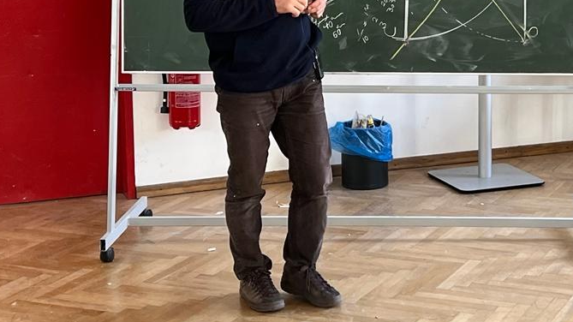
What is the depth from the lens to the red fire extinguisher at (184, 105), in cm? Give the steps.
Edges: (183, 73), (184, 128)
Real size across the view ≈ 27.3 cm
Size in pixels = sqrt((184 - 183)^2 + (128 - 73)^2) = 55 px
Focal length ≈ 1040 px
Distance from the camera = focal length * real size / size in pixels = 1040 * 27.3 / 55 = 516.2 cm
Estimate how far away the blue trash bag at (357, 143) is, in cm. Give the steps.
Edges: (330, 141), (393, 141)
Real size across the view ≈ 32.4 cm
Size in pixels = 393 - 330 = 63 px
Distance from the camera = focal length * real size / size in pixels = 1040 * 32.4 / 63 = 534.9 cm
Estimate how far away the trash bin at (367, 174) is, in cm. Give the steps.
Edges: (341, 171), (389, 171)
Real size across the view ≈ 25.1 cm
Size in pixels = 389 - 341 = 48 px
Distance from the camera = focal length * real size / size in pixels = 1040 * 25.1 / 48 = 543.8 cm
